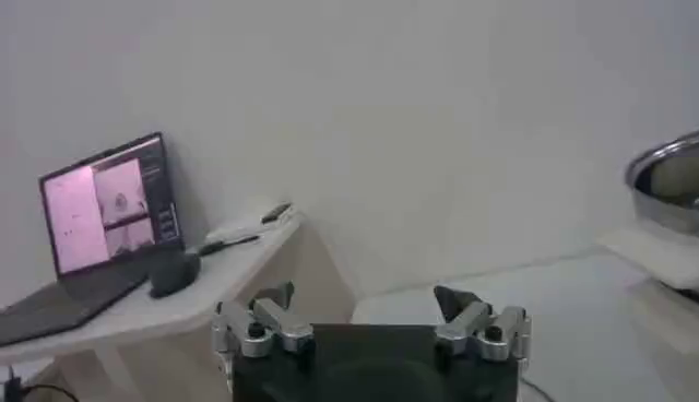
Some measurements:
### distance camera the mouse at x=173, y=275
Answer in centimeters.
52.1 cm

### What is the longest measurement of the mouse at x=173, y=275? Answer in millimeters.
79 mm

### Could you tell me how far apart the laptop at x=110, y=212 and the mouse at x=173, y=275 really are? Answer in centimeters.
38.4 cm

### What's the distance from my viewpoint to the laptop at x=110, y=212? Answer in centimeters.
78.6 cm

